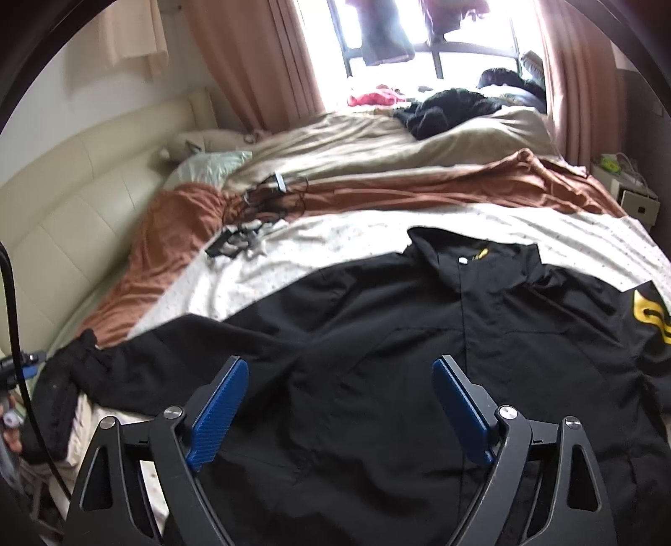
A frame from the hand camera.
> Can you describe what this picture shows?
A gripper with blue-padded jaws is held over a black jacket laid out on an unmade bed, with a bright, curtained window behind.
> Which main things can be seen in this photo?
Jacket, bed, headboard, curtains, window, gripper jaws
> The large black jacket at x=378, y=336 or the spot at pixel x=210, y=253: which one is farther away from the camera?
The spot at pixel x=210, y=253.
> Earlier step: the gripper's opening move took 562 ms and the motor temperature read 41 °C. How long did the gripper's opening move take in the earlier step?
The opening move took 562 ms.
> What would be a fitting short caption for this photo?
Black jacket spread on a bed
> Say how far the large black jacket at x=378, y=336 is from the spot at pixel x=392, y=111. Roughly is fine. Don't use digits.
One thousand two hundred forty-eight millimetres.
